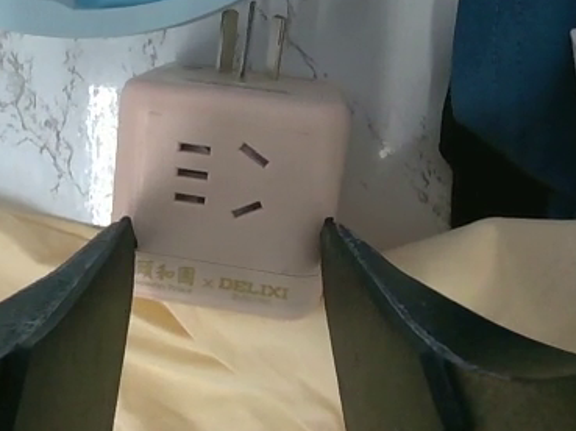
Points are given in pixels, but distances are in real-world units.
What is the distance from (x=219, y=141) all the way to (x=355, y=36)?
2.80 inches

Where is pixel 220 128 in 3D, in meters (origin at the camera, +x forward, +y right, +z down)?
(0.143, -0.016, -0.021)

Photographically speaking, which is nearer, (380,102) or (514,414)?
(514,414)

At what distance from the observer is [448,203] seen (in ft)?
0.680

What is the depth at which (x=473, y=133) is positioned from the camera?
0.185m

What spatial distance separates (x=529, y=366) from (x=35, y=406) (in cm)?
6.0

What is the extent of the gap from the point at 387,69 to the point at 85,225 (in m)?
0.117

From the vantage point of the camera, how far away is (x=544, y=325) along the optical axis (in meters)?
0.139

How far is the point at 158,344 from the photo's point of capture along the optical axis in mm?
228

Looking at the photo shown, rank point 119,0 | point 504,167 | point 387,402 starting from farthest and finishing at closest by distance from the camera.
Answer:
1. point 504,167
2. point 119,0
3. point 387,402

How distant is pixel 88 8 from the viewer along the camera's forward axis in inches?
5.44

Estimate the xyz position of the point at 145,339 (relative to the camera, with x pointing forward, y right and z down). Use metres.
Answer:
(0.228, -0.053, 0.046)

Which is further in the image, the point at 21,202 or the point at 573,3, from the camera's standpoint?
the point at 21,202

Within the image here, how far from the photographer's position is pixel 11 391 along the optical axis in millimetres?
70

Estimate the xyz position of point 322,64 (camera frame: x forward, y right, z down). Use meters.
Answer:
(0.194, 0.011, -0.048)

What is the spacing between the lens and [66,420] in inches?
3.65

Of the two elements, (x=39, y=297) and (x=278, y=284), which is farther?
(x=278, y=284)

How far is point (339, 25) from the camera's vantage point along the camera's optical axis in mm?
189

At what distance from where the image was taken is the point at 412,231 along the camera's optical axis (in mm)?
211

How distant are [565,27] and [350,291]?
9.0cm

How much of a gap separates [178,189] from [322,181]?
35mm

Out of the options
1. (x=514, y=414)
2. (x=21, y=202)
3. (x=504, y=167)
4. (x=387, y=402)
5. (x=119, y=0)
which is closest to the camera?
(x=514, y=414)

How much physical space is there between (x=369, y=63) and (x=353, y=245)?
8.5cm
